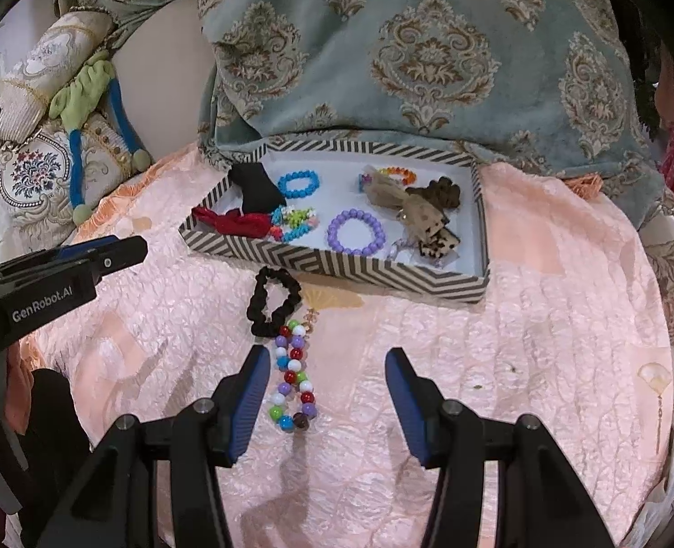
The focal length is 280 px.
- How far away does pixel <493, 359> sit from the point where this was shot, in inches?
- 7.1 inches.
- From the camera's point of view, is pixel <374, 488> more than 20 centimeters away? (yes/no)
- No.
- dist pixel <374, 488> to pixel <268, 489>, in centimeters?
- 6.6 centimeters.
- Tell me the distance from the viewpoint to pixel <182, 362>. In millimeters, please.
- 203 millimeters.
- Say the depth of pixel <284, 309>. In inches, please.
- 9.0 inches.
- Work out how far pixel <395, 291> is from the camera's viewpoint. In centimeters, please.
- 23.7 centimeters.
